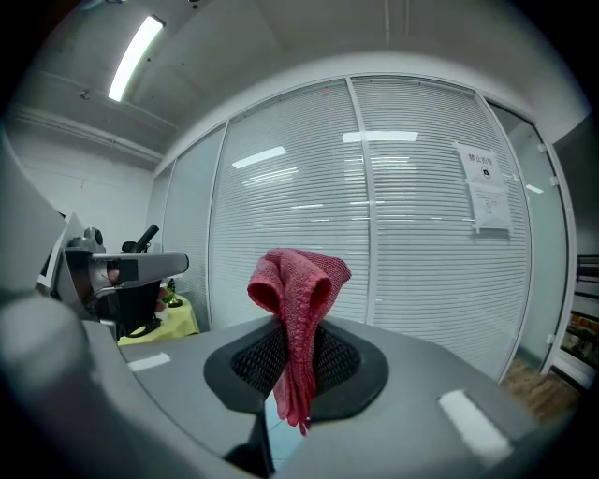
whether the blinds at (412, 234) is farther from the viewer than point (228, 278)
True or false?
False
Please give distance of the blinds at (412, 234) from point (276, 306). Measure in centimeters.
Estimated: 75.5 centimetres.
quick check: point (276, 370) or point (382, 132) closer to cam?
Pretty sure it's point (276, 370).
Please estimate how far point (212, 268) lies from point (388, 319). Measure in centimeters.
Approximately 125.9 centimetres.
